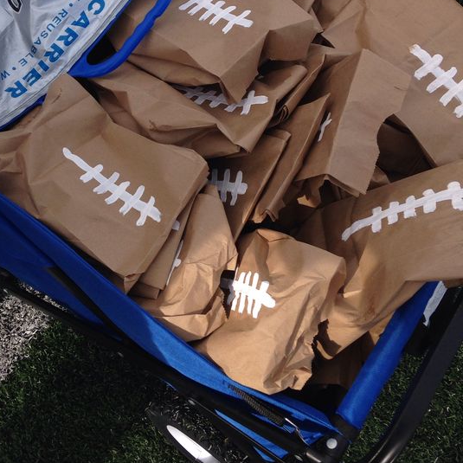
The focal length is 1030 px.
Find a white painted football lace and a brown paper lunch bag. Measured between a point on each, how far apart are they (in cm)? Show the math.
White painted football lace: at (116, 189), depth ≈ 93.1 cm
Brown paper lunch bag: at (92, 178), depth ≈ 93.6 cm
Difference across the image ≈ 2.4 cm
Depth difference = 93.6 - 93.1 = 0.5 cm
Straight-line distance = sqrt(difference across the image^2 + depth difference^2) = sqrt(2.4^2 + 0.5^2) = 2.5 cm
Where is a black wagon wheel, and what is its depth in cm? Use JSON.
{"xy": [209, 449], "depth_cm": 111.4}
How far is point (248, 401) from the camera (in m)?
0.863
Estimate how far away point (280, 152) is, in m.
0.968
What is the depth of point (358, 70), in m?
0.960
